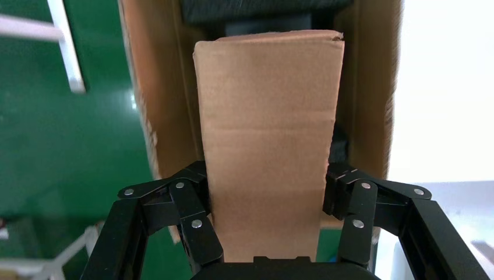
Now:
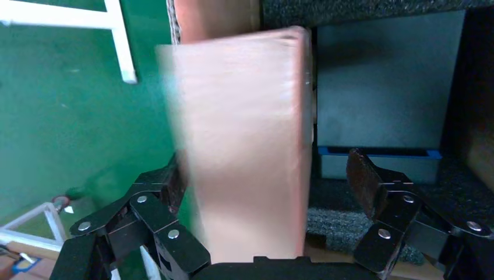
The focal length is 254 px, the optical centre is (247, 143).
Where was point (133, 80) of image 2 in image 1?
[81, 90]
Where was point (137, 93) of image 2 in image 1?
[84, 103]
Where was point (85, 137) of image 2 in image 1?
[28, 149]
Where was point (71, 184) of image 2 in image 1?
[7, 204]
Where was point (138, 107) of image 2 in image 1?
[87, 115]
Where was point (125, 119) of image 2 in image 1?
[73, 128]
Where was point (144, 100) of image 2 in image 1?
[92, 108]
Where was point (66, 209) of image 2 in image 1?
[0, 232]
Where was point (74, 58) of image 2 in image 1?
[19, 70]
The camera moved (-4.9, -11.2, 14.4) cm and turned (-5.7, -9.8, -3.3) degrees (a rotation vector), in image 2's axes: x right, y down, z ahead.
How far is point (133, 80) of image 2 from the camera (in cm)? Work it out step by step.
Same point in image 1: (81, 90)
Lens distortion: small
With the camera's turn undone = (81, 90) rotated by (5.7, 9.8, 3.3) degrees = (138, 61)
Parallax in y = 61 − 80 = -19 px
Pixels from centre = 61 − 143 = -82 px
Depth = (focal length × move down − pixels from centre × move ahead) / parallax = (254 × (-11.2) − (-82) × 14.4) / (-19) = (-2844.8 − (-1180.8)) / (-19) = -1664 / (-19) = 87.6 cm
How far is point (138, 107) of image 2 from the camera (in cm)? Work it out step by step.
Same point in image 1: (87, 115)
Lens distortion: small
With the camera's turn undone = (87, 115) rotated by (5.7, 9.8, 3.3) degrees = (143, 85)
Parallax in y = 85 − 107 = -22 px
Pixels from centre = 85 − 143 = -58 px
Depth = (focal length × move down − pixels from centre × move ahead) / parallax = (254 × (-11.2) − (-58) × 14.4) / (-22) = (-2844.8 − (-835.2)) / (-22) = -2009.6 / (-22) = 91.3 cm
